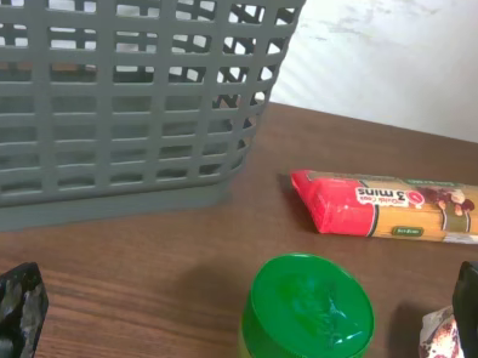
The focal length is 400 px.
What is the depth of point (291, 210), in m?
0.40
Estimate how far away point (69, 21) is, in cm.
21.9
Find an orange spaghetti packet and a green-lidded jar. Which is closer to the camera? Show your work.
Orange spaghetti packet: pixel (362, 205), depth ~ 37.0 cm
Green-lidded jar: pixel (308, 316), depth ~ 19.2 cm
Depths: 19.2 < 37.0
Answer: green-lidded jar
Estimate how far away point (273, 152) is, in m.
0.49
